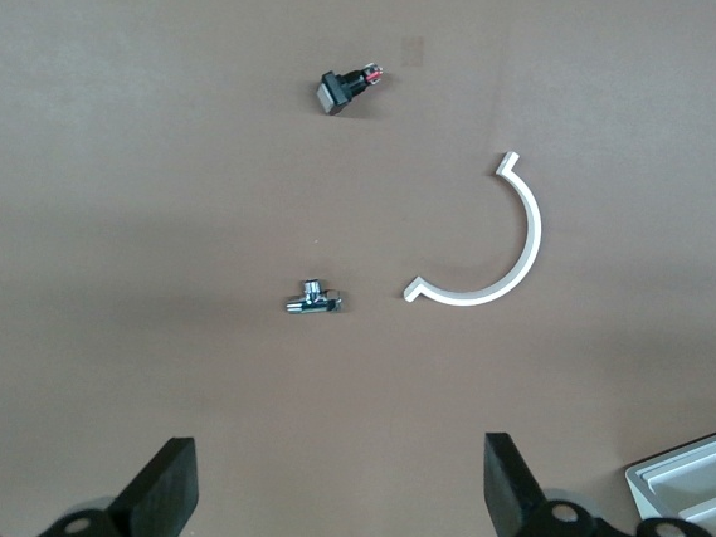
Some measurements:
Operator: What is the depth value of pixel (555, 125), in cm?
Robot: 51.1 centimeters
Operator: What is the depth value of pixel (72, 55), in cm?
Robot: 50.2 centimeters
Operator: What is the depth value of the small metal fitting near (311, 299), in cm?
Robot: 54.0 centimeters
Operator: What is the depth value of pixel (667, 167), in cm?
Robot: 51.9 centimeters
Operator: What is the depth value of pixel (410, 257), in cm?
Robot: 54.5 centimeters
